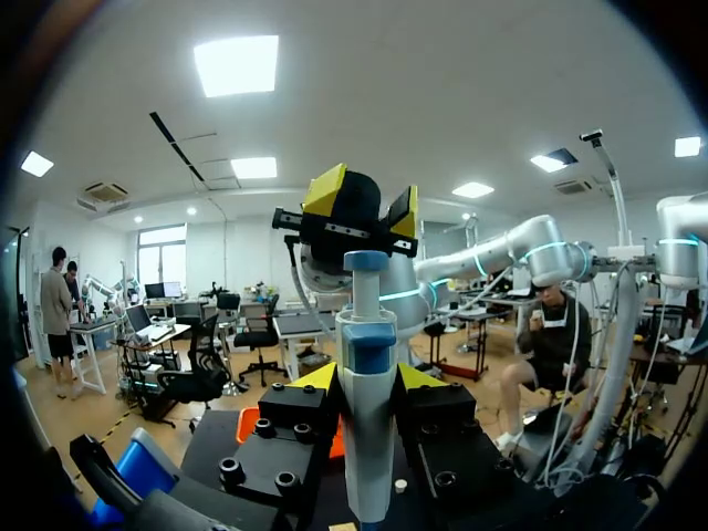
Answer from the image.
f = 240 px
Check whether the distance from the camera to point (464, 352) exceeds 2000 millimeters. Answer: yes
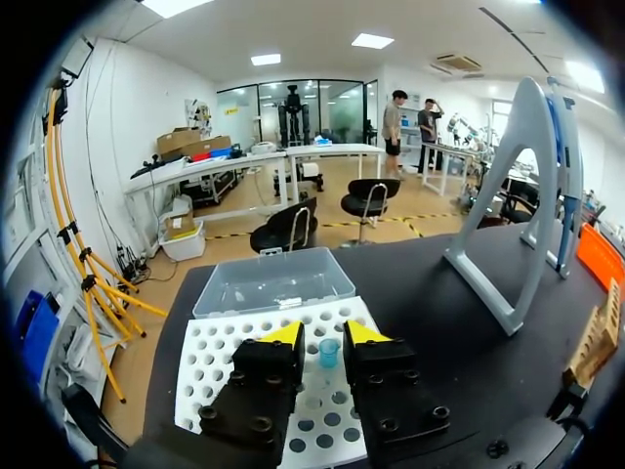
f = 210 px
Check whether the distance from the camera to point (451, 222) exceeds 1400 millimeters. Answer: yes
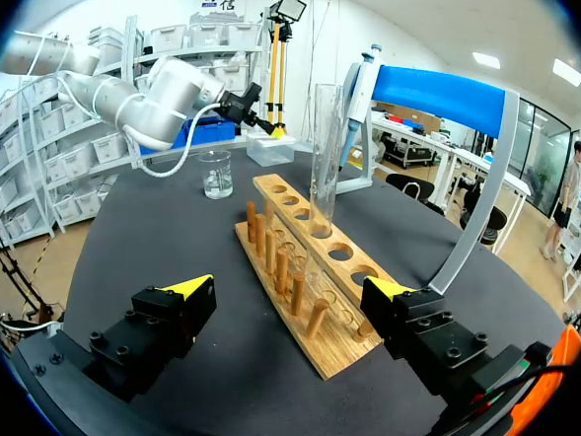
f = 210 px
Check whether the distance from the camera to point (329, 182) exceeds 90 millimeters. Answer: yes
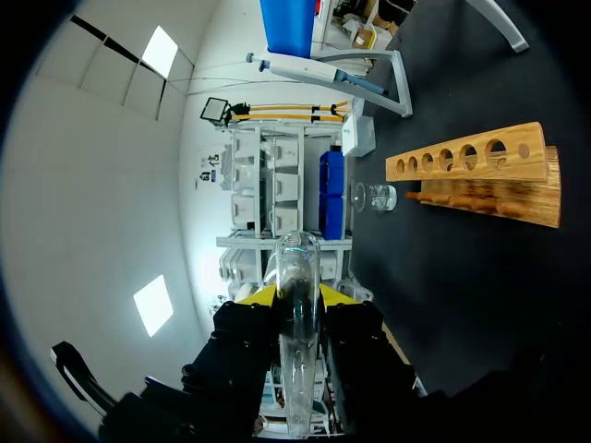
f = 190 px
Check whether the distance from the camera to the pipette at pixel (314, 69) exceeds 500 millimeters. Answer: no
